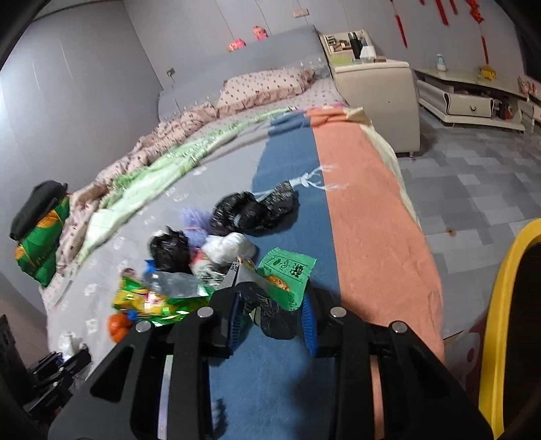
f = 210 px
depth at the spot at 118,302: 18.3 centimetres.
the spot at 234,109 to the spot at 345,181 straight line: 148.7 centimetres.
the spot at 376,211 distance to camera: 23.0 centimetres.
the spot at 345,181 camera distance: 28.5 centimetres.
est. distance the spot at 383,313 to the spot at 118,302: 28.0 centimetres.
